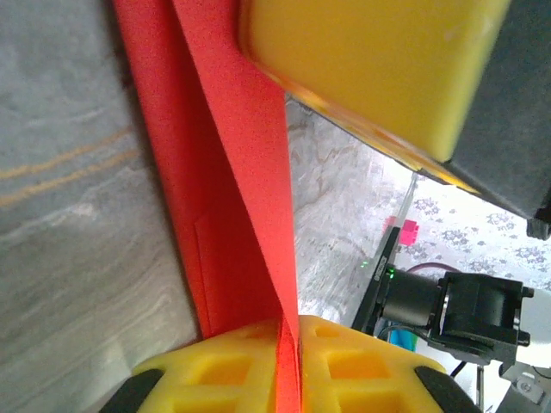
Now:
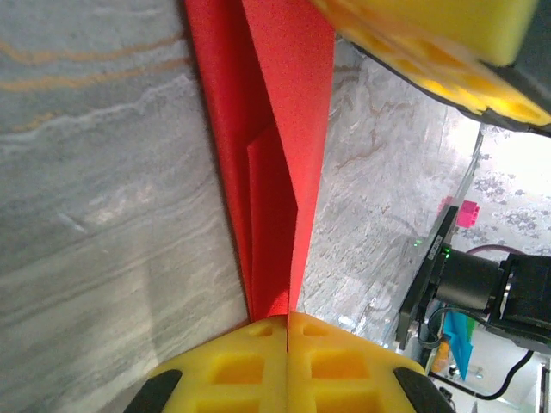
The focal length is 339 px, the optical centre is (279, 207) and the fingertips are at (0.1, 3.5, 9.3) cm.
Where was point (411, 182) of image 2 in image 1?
[357, 214]
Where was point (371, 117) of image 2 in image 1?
[318, 166]
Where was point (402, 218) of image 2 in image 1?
[349, 249]
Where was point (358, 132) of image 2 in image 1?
[306, 181]
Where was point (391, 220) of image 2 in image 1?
[338, 254]
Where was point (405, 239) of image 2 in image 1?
[352, 267]
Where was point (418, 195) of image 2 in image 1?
[363, 224]
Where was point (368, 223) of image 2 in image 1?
[317, 262]
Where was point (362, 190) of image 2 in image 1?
[310, 234]
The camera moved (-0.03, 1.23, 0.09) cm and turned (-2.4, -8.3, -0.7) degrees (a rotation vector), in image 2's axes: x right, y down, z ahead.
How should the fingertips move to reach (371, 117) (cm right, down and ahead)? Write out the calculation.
In image 1: (318, 166)
Lens distortion: small
Corrected for the turn = (318, 166) rotated by (2.4, 8.3, 0.7) degrees = (370, 151)
Parallax in y = 151 − 117 = 34 px
Pixels from centre = 151 − 207 = -56 px
Depth = (focal length × move down − pixels from centre × move ahead) / parallax = (339 × 1.23 − (-56) × 0.09) / 34 = (416.97 − (-5.04)) / 34 = 422.01 / 34 = 12.4 cm
Right of the camera = (x − centre x) × depth / focal length = (371 − 279) × 12.4 / 339 = 3.4 cm
Down from the camera = (y − centre y) × depth / focal length = (117 − 207) × 12.4 / 339 = -3.3 cm
Offset = (right, down, depth) − fingertips = (3.4, -3.3, 12.4) − (0.1, 3.5, 9.3) = (3.3, -6.8, 3.1) cm
If I closed now, would that point be between the fingertips? no
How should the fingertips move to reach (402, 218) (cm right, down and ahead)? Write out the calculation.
In image 1: (349, 249)
Lens distortion: small
Corrected for the turn = (349, 249) rotated by (2.4, 8.3, 0.7) degrees = (401, 237)
Parallax in y = 237 − 218 = 19 px
Pixels from centre = 237 − 207 = 30 px
Depth = (focal length × move down − pixels from centre × move ahead) / parallax = (339 × 1.23 − 30 × 0.09) / 19 = (416.97 − 2.7) / 19 = 414.27 / 19 = 21.8 cm
Right of the camera = (x − centre x) × depth / focal length = (402 − 279) × 21.8 / 339 = 7.9 cm
Down from the camera = (y − centre y) × depth / focal length = (218 − 207) × 21.8 / 339 = 0.7 cm
Offset = (right, down, depth) − fingertips = (7.9, 0.7, 21.8) − (0.1, 3.5, 9.3) = (7.8, -2.8, 12.5) cm
If I closed now, would that point be between the fingertips? no
